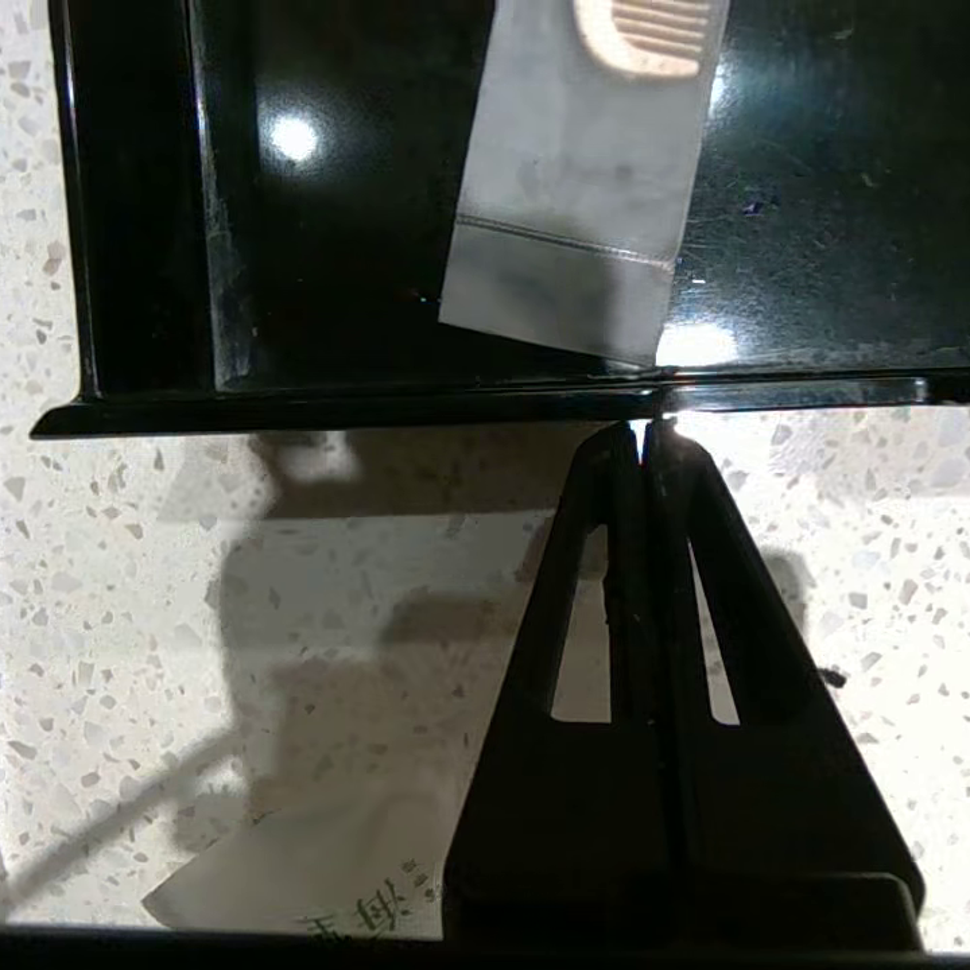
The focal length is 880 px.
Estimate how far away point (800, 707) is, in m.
0.08
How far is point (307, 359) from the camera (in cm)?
16.4
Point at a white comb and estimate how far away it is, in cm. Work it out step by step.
Position in the image: (623, 38)
Endpoints: (582, 39), (706, 39)
Size in pixels = 706 - 582 = 124 px
Physical size ~ 2.1 cm
Distance = focal length * physical size / size in pixels = 880 * 2.1 / 124 = 14.9 cm
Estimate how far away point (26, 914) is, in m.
0.18
